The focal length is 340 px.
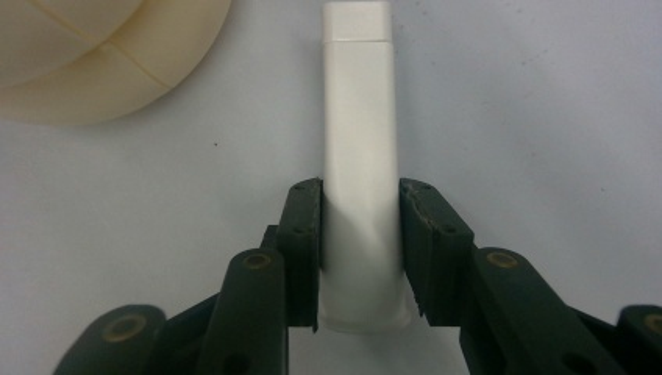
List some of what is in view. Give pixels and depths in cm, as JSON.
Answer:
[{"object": "white stick", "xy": [356, 157], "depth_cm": 8.2}]

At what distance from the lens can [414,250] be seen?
0.262 ft

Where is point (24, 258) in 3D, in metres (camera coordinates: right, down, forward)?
(-0.103, 0.024, 0.113)

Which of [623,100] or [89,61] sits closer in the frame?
[89,61]

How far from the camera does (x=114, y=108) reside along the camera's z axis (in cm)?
10.0

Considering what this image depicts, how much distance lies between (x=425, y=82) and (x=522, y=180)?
0.144 ft

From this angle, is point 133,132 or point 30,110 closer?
point 30,110

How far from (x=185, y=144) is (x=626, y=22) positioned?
5.70 inches

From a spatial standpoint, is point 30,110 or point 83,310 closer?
point 30,110

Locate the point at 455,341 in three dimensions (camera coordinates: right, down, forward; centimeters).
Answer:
(4.0, 5.0, 10.9)

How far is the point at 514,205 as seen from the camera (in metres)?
0.11

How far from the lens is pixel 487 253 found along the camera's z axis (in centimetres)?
6.9

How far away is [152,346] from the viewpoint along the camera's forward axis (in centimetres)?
5.1

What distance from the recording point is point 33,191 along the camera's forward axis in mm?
112

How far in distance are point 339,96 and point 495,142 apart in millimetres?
57

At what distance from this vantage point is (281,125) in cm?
11.0

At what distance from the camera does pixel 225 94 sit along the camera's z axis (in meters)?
0.11

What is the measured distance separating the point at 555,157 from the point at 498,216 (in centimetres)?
2.6
